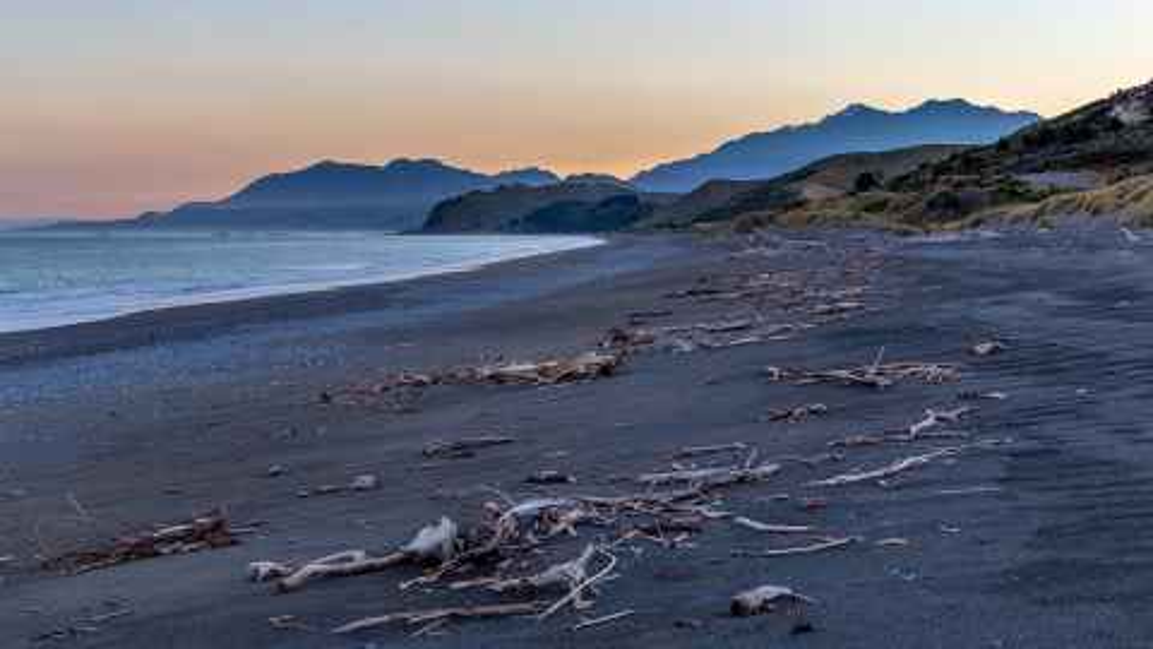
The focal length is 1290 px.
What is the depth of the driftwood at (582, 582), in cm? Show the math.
Edge pixels: (542, 620), (615, 555)
True size ≈ 35.7 cm
Apparent size = √((615 − 542)² + (620 − 555)²) = 98 px
Distance from the camera = focal length × true size / apparent size = 1290 × 35.7 / 98 = 469.9 cm
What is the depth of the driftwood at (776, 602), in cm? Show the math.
Edge pixels: (729, 602), (815, 601)
True size ≈ 29.4 cm
Apparent size = √((815 − 729)² + (602 − 601)²) = 86 px
Distance from the camera = focal length × true size / apparent size = 1290 × 29.4 / 86 = 441.0 cm
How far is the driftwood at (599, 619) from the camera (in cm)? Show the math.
Edge pixels: (571, 628), (635, 612)
True size ≈ 22.8 cm
Apparent size = √((635 − 571)² + (628 − 612)²) = 66 px
Distance from the camera = focal length × true size / apparent size = 1290 × 22.8 / 66 = 445.6 cm
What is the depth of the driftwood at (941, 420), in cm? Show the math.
Edge pixels: (904, 432), (970, 408)
True size ≈ 42.5 cm
Apparent size = √((970 − 904)² + (432 − 408)²) = 70 px
Distance from the camera = focal length × true size / apparent size = 1290 × 42.5 / 70 = 783.2 cm
